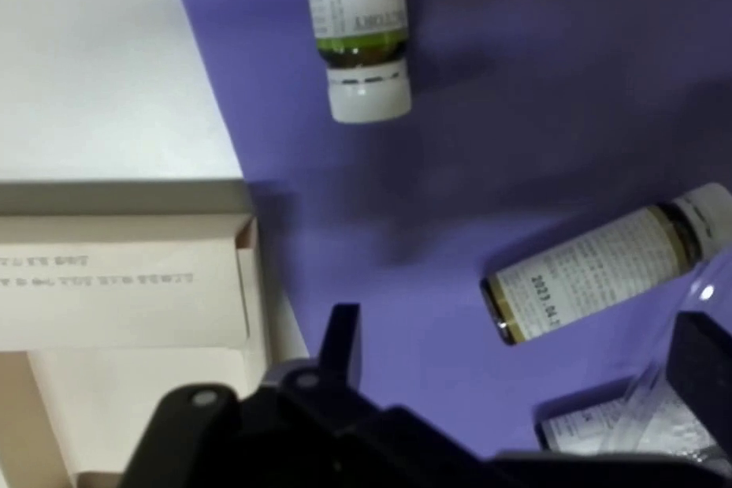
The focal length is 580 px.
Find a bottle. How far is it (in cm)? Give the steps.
Pixel: (650, 245)
Opposite edges: (601, 227), (631, 296)
Span in pixels = √((631 − 601)² + (296 − 227)²) = 75 px
True span ≈ 2.3 cm
Distance = focal length × true span ÷ span in pixels = 580 × 2.3 ÷ 75 = 17.8 cm
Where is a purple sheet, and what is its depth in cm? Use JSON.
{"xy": [615, 89], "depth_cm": 17.2}
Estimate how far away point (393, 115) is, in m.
0.152
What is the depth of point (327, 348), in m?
0.130
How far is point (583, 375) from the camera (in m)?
0.218
